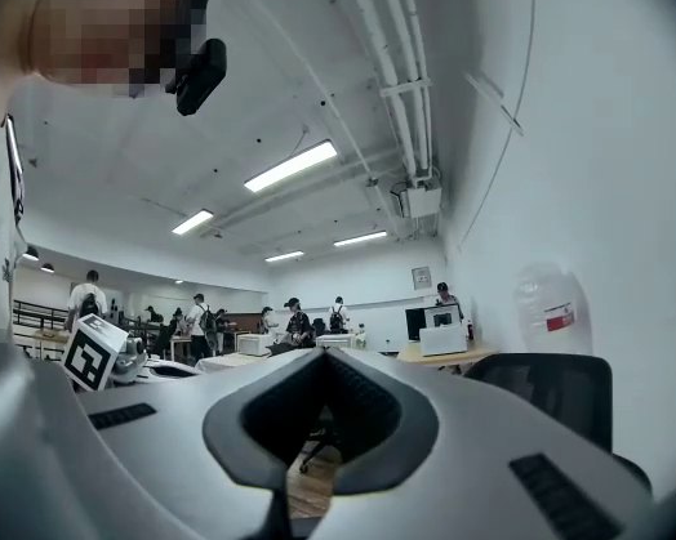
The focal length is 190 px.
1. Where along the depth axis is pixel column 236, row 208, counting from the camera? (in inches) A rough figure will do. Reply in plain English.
Looking through the camera, pixel column 236, row 208 is about 166 in away.
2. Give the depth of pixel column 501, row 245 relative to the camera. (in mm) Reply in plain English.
The camera is separated from pixel column 501, row 245 by 1545 mm.
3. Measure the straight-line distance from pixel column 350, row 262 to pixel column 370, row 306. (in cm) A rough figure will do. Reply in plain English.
The distance separating pixel column 350, row 262 and pixel column 370, row 306 is roughly 150 cm.
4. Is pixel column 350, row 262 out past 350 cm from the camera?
Yep.
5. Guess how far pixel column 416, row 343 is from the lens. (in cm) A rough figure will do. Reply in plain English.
Pixel column 416, row 343 lies at roughly 281 cm from the camera.
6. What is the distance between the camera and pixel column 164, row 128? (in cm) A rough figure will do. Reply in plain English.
In camera coordinates, pixel column 164, row 128 has a depth of 179 cm.
